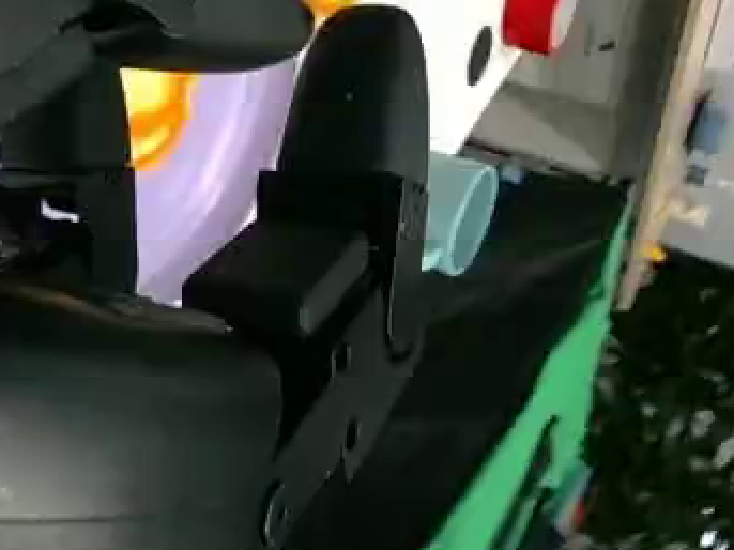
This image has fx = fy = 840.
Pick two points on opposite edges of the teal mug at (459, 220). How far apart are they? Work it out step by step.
Physical span ≈ 8.0 cm
Opposite edges: (456, 275), (464, 158)
Span in pixels = √((464 - 456)² + (275 - 158)²) = 117 px
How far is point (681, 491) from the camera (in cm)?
385.4
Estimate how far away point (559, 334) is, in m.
1.036
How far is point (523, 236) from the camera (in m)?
1.150
